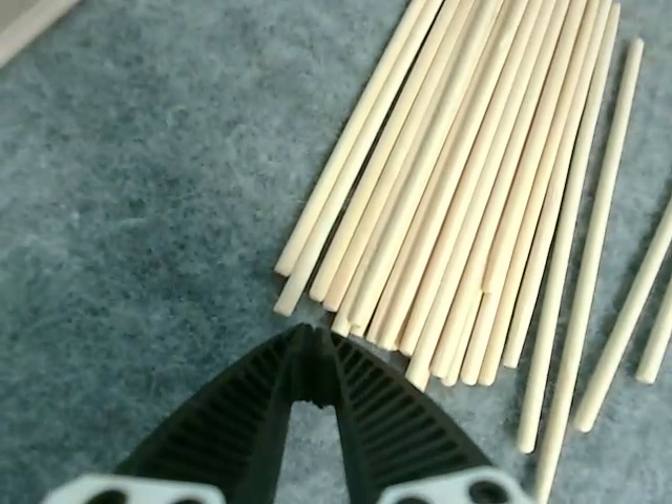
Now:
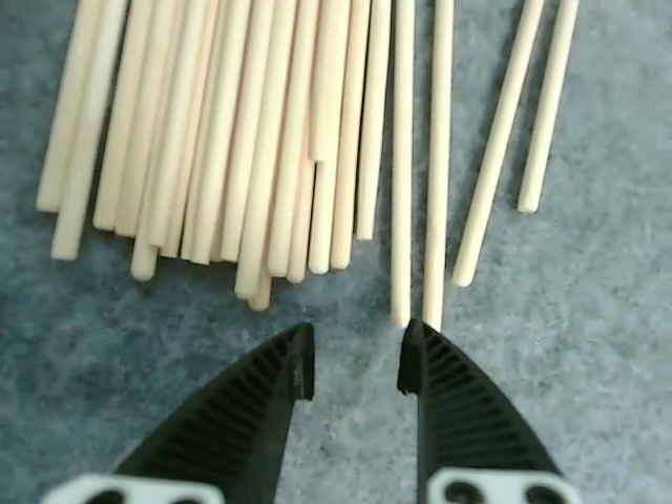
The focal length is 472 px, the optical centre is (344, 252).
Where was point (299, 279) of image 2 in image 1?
[451, 384]
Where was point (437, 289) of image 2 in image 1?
[560, 427]
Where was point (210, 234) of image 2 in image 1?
[397, 328]
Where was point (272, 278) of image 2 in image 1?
[430, 376]
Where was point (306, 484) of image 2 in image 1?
out of view
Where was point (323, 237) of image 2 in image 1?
[478, 356]
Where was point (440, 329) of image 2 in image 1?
[555, 466]
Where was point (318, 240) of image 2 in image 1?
[473, 357]
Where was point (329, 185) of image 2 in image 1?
[491, 314]
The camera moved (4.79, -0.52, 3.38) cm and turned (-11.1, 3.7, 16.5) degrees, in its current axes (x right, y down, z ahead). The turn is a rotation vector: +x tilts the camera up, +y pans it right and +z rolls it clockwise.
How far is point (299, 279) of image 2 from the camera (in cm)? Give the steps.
Match in image 1: (451, 384)
Lens distortion: small
Without the rotation = (451, 384) rotated by (11.1, -3.7, -16.5) degrees = (436, 260)
Parallax in x = 436 - 299 = 137 px
Pixels from centre = 436 - 344 = 92 px
Depth = (focal length * move right - pixels from centre * move ahead) / parallax = (472 * 4.79 - 92 * 3.38) / 137 = (2260.88 - 310.96) / 137 = 1949.92 / 137 = 14.2 cm
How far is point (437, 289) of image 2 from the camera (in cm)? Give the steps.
Match in image 1: (560, 427)
Lens distortion: small
Without the rotation = (560, 427) rotated by (11.1, -3.7, -16.5) degrees = (542, 268)
Parallax in x = 542 - 437 = 105 px
Pixels from centre = 542 - 344 = 198 px
Depth = (focal length * move right - pixels from centre * move ahead) / parallax = (472 * 4.79 - 198 * 3.38) / 105 = (2260.88 - 669.24) / 105 = 1591.64 / 105 = 15.2 cm
